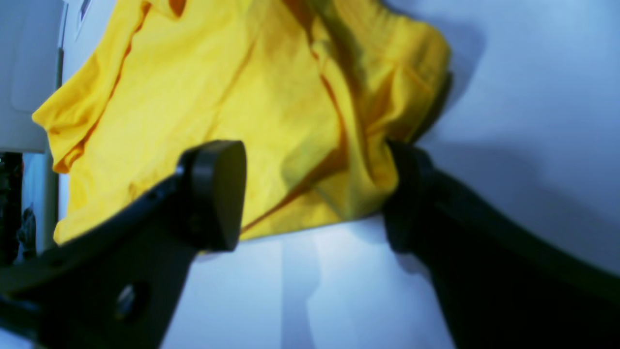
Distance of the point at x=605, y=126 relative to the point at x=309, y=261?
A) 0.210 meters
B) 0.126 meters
B

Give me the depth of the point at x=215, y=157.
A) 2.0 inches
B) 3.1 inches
B

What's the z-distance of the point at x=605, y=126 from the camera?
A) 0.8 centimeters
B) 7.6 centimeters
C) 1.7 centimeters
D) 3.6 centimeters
B

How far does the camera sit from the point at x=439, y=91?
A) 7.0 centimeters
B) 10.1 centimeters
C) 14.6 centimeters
B

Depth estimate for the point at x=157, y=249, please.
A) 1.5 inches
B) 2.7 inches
B

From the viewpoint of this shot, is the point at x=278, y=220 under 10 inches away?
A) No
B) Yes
B

